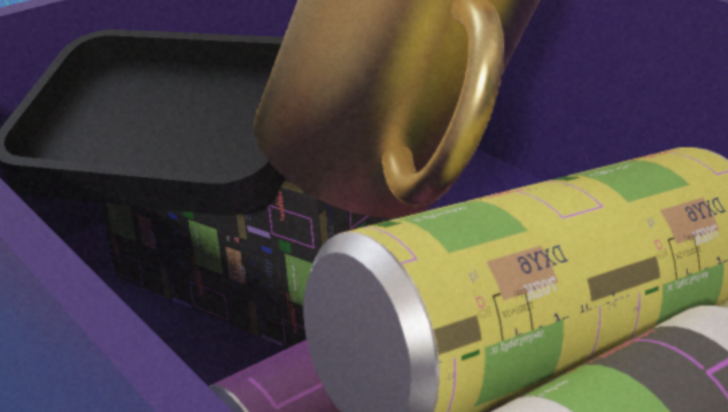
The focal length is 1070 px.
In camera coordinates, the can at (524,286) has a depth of 25.8 cm.
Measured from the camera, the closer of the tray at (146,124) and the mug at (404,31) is the mug.
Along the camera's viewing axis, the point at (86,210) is 52.9 cm out.
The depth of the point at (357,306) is 25.7 cm.
